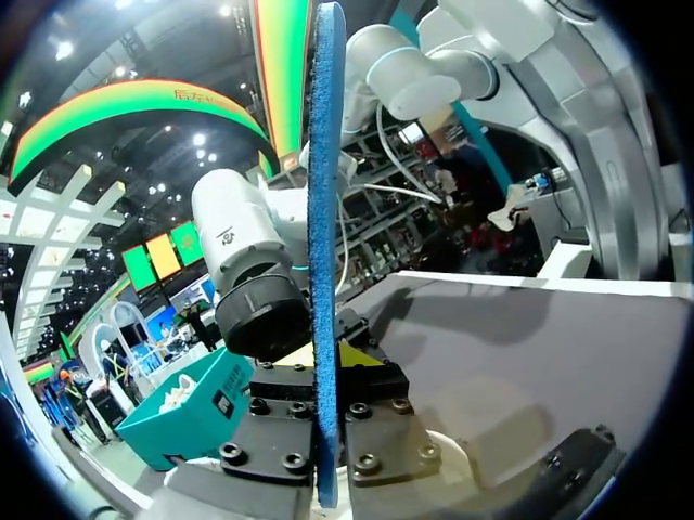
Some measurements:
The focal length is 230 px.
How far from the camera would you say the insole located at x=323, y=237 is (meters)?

0.06

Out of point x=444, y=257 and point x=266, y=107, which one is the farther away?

point x=266, y=107

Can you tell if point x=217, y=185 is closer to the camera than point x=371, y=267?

yes

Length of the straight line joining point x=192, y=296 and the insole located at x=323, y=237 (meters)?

6.78

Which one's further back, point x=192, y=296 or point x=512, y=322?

point x=192, y=296

